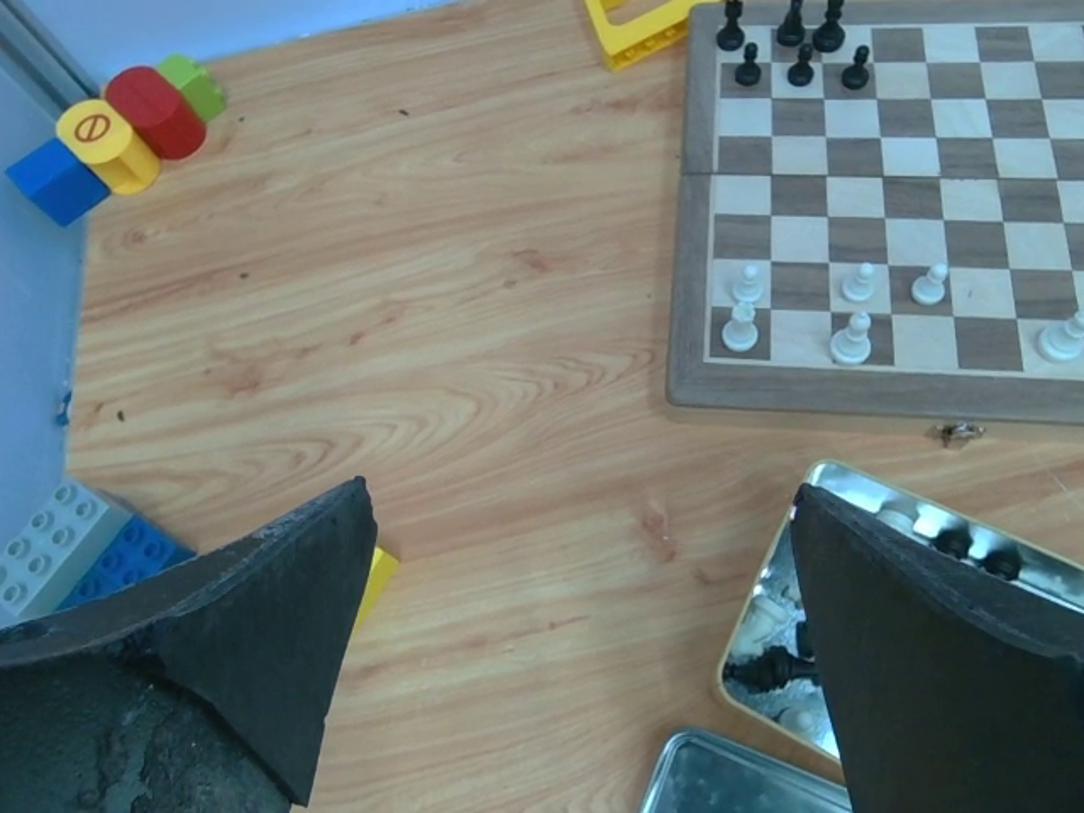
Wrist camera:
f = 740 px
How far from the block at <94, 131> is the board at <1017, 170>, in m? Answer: Approx. 0.568 metres
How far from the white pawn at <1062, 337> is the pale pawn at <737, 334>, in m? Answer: Approx. 0.158 metres
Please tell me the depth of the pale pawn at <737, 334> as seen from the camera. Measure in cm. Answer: Approx. 37.4 centimetres
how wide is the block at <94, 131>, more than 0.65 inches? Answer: Yes
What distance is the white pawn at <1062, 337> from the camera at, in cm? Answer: Approx. 35.7 centimetres
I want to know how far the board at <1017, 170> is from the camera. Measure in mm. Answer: Approx. 402 millimetres
